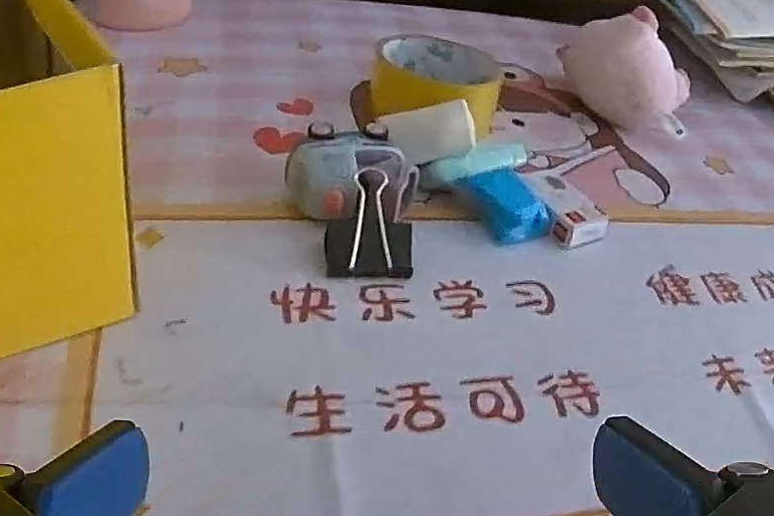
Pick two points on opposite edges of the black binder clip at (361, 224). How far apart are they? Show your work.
Actual span ≈ 4.2 cm
Endpoints: (324, 224), (411, 224)
Span in pixels = 411 - 324 = 87 px
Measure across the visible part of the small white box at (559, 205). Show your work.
Actual span ≈ 5.3 cm
Endpoints: (530, 175), (595, 241)
Span in pixels = √((595 - 530)² + (241 - 175)²) = 93 px
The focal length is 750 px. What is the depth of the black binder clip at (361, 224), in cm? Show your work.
Depth = focal length × actual span / span in pixels = 750 × 4.2 / 87 = 36.2 cm
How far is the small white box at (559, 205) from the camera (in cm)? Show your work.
Depth = focal length × actual span / span in pixels = 750 × 5.3 / 93 = 42.7 cm
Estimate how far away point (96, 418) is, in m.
0.260
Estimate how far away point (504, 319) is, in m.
0.338
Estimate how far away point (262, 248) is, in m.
0.357
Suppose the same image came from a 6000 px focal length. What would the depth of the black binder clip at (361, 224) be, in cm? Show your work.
Depth = focal length × actual span / span in pixels = 6000 × 4.2 / 87 = 289.7 cm
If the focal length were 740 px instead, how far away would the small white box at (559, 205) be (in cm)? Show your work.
Depth = focal length × actual span / span in pixels = 740 × 5.3 / 93 = 42.2 cm
